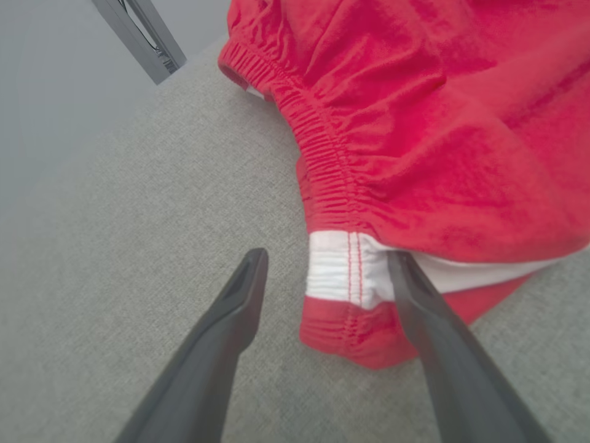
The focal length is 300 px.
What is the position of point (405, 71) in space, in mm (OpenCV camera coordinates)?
(53, -72, 140)

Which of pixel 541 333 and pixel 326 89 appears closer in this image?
pixel 541 333

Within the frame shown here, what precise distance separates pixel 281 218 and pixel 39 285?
0.138 metres

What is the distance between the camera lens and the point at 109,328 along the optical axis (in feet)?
0.467

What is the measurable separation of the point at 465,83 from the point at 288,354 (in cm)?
15.3

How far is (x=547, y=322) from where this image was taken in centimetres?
9.6

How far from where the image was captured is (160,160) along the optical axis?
20.4 cm

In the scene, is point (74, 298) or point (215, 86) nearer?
point (74, 298)

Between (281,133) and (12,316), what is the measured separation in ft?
0.568

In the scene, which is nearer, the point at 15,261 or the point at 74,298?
the point at 74,298

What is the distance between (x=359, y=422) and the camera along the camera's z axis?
95 mm

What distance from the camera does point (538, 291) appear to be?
0.329ft

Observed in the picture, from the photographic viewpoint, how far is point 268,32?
0.162 metres

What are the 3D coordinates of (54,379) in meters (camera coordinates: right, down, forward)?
(-0.105, 0.069, 0.137)

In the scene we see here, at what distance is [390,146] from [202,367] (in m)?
0.108

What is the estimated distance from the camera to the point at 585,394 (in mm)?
83

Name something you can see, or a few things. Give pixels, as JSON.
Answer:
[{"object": "white band", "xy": [339, 270]}, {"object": "red shorts", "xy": [432, 123]}]

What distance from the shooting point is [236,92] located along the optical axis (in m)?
0.223
